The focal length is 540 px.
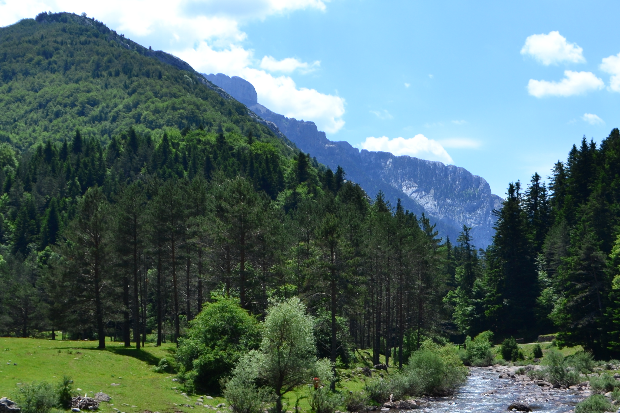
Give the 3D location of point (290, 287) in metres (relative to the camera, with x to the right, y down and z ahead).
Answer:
(-2.19, 10.09, 68.43)

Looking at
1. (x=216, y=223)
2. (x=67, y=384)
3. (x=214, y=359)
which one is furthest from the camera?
(x=216, y=223)

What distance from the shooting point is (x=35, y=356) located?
54.4 metres

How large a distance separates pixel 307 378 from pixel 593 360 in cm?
4837

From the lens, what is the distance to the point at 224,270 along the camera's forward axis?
69205 mm

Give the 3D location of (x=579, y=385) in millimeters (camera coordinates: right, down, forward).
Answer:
(30510, 20342, 59847)

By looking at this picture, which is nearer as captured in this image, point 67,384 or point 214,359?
point 67,384

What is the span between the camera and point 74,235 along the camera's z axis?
232 feet

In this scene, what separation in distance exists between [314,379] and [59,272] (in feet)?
172

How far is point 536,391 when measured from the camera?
189 feet

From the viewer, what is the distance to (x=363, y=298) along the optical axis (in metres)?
76.9

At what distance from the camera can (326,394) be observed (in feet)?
154

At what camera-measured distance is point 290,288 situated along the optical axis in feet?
226

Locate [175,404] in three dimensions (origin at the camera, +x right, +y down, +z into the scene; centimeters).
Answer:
(-1084, 1626, 4635)

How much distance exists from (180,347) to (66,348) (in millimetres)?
14378

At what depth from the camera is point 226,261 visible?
69.2 meters

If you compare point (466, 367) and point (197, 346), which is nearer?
point (197, 346)

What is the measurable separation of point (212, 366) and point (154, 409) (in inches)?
352

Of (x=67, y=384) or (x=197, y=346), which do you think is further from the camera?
(x=197, y=346)

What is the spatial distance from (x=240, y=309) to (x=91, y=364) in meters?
14.9

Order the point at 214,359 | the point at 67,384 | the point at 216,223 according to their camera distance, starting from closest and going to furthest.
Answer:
the point at 67,384, the point at 214,359, the point at 216,223

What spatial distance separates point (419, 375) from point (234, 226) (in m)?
27.4

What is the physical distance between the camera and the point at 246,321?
5379 centimetres
